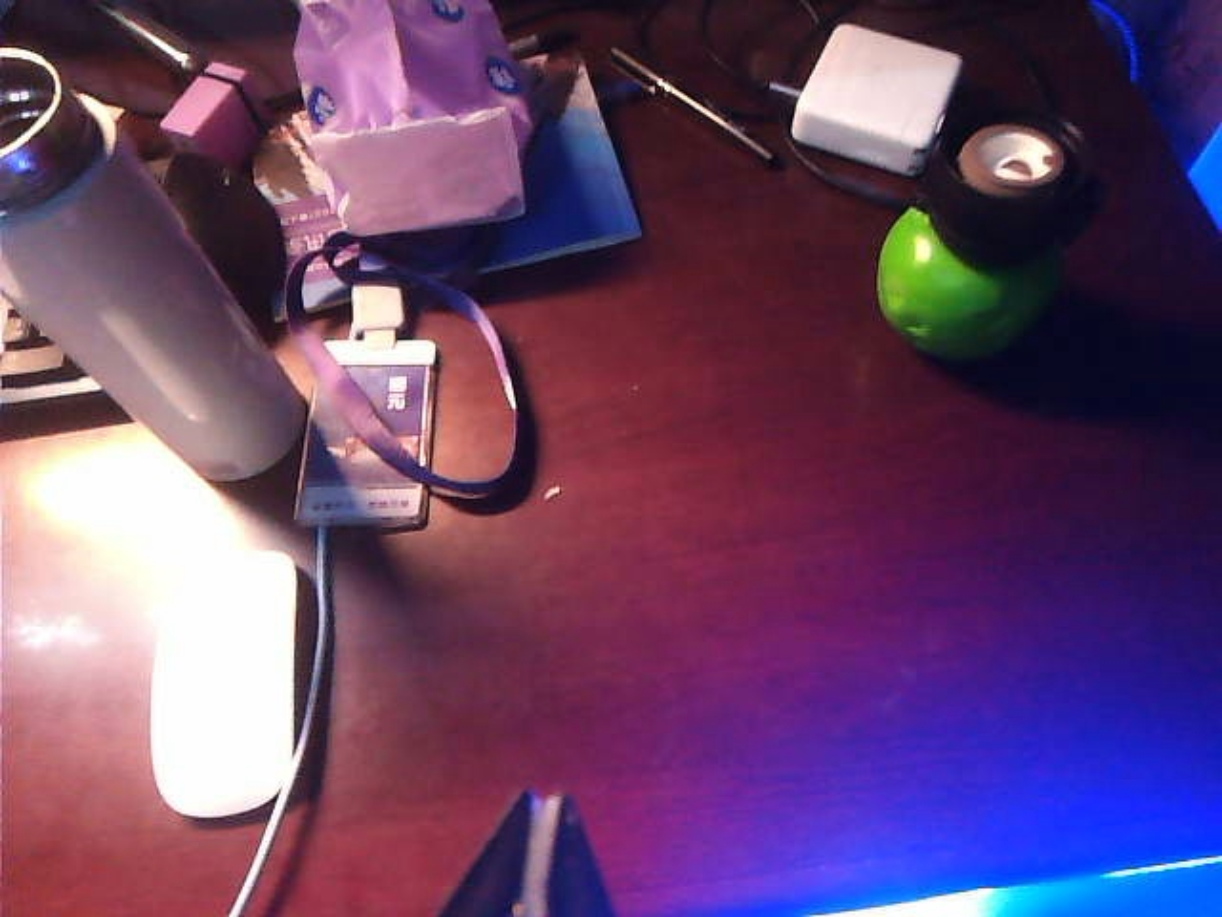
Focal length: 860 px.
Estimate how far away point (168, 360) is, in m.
0.34
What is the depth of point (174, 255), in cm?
32.0
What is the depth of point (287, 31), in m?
0.59
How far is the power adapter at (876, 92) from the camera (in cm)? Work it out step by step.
True size ≈ 8.0 cm
Edges: (855, 161), (894, 37)
Size in the image = √((894 − 855)² + (161 − 37)²) = 130 px
Distance = focal length × true size / size in the image = 860 × 8.0 / 130 = 52.9 cm
